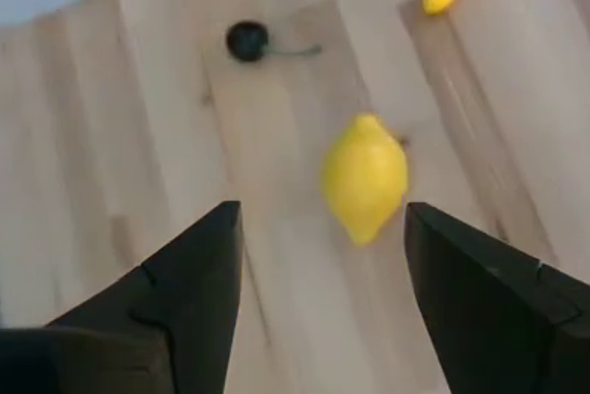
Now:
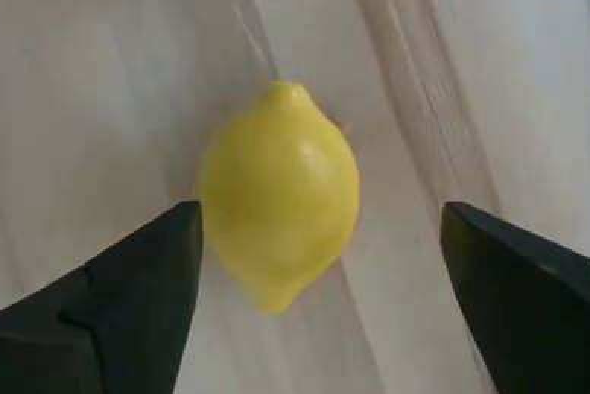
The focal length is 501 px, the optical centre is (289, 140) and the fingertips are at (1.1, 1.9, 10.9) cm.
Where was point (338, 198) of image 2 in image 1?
[390, 176]
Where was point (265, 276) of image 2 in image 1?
[355, 218]
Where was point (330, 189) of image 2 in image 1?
[385, 171]
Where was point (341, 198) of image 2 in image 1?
[392, 176]
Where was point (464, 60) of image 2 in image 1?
[499, 103]
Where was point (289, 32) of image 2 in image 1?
[383, 92]
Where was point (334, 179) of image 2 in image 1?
[387, 166]
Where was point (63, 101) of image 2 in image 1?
[265, 133]
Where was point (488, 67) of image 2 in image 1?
[517, 107]
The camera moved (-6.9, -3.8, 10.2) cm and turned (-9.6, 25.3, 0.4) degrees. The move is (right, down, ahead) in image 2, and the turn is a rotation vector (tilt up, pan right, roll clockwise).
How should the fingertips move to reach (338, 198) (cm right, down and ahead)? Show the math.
In image 1: (390, 176)
Lens distortion: small
Corrected for the turn = (390, 176) rotated by (9.6, -25.3, -0.4) degrees = (164, 90)
Disparity in x = 164 - 338 = -174 px
Pixels from centre = 164 - 289 = -125 px
Depth = (focal length * move right - pixels from centre * move ahead) / disparity = (501 * (-6.9) - (-125) * 10.2) / (-174) = (-3456.9 - (-1275)) / (-174) = -2181.9 / (-174) = 12.5 cm
Right of the camera = (x - centre x) * depth / focal length = (338 - 289) * 12.5 / 501 = 1.2 cm
Down from the camera = (y - centre y) * depth / focal length = (198 - 140) * 12.5 / 501 = 1.4 cm
Offset = (right, down, depth) - fingertips = (1.2, 1.4, 12.5) - (1.1, 1.9, 10.9) = (0.1, -0.5, 1.6) cm
Would the fingertips close on that exact spot? no
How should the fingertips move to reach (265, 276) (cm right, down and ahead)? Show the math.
In image 1: (355, 218)
Lens distortion: small
Corrected for the turn = (355, 218) rotated by (9.6, -25.3, -0.4) degrees = (128, 134)
Disparity in y = 134 - 276 = -142 px
Pixels from centre = 134 - 140 = -6 px
Depth = (focal length * move down - pixels from centre * move ahead) / disparity = (501 * (-3.8) - (-6) * 10.2) / (-142) = (-1903.8 - (-61.2)) / (-142) = -1842.6 / (-142) = 13.0 cm
Right of the camera = (x - centre x) * depth / focal length = (265 - 289) * 13.0 / 501 = -0.6 cm
Down from the camera = (y - centre y) * depth / focal length = (276 - 140) * 13.0 / 501 = 3.5 cm
Offset = (right, down, depth) - fingertips = (-0.6, 3.5, 13.0) - (1.1, 1.9, 10.9) = (-1.7, 1.6, 2.1) cm
Would the fingertips close on that exact spot? no
